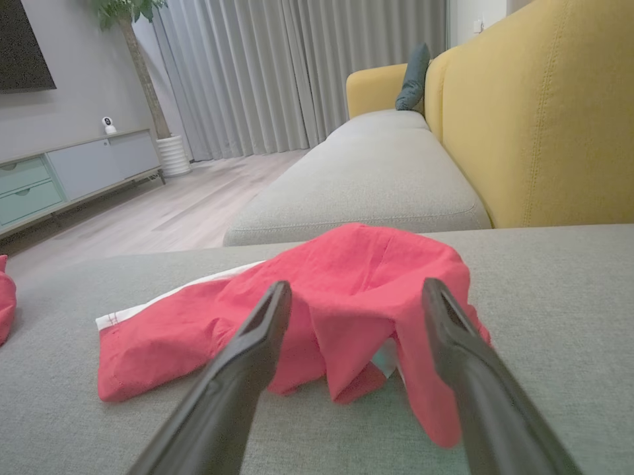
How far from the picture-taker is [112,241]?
1893 mm

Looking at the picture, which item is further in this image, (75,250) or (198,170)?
(198,170)

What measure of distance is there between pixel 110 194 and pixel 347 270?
341.9cm

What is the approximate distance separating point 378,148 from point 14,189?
7.009 feet

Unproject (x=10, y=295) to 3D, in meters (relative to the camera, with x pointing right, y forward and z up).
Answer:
(-0.351, 0.394, -0.067)

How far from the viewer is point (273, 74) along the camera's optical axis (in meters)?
3.646

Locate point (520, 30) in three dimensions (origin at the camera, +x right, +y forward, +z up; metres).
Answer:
(0.333, 0.518, 0.341)

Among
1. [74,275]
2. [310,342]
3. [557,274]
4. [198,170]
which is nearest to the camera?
[310,342]

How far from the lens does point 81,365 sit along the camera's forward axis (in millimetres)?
295

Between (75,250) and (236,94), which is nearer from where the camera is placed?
(75,250)

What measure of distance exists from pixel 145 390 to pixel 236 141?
13.349 feet

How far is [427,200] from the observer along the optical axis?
24.81 inches

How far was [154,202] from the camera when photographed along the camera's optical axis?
8.513ft

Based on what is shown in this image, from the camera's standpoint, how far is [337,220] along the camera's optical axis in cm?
64.2

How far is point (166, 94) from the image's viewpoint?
3.857 m

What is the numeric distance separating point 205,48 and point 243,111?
693 millimetres

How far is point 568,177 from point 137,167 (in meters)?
3.153

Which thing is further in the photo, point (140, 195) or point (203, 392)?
point (140, 195)

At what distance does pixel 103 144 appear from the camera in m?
2.605

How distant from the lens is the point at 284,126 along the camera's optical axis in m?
3.856

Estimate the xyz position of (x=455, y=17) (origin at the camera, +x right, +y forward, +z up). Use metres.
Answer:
(1.122, 2.641, 1.790)

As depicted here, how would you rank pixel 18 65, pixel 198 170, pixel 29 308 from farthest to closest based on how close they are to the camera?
1. pixel 198 170
2. pixel 18 65
3. pixel 29 308

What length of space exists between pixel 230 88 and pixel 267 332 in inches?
164.17
